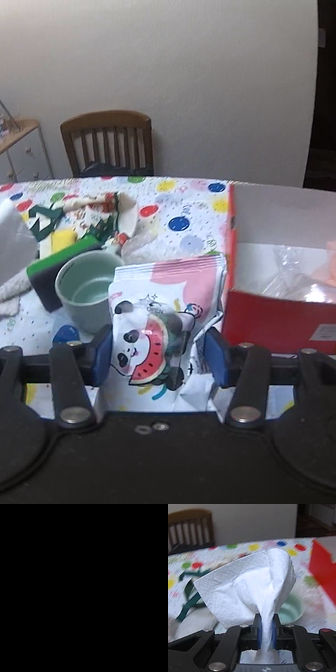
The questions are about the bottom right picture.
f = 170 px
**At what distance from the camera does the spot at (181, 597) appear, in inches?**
16.8 inches.

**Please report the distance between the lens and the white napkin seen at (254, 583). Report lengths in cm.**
15.4 centimeters.

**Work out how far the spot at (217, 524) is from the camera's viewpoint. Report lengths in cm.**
119.3 centimeters.

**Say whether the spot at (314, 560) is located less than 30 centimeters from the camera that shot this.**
Nope.

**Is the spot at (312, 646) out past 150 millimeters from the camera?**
Nope.

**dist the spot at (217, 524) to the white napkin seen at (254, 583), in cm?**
117.6 centimeters.

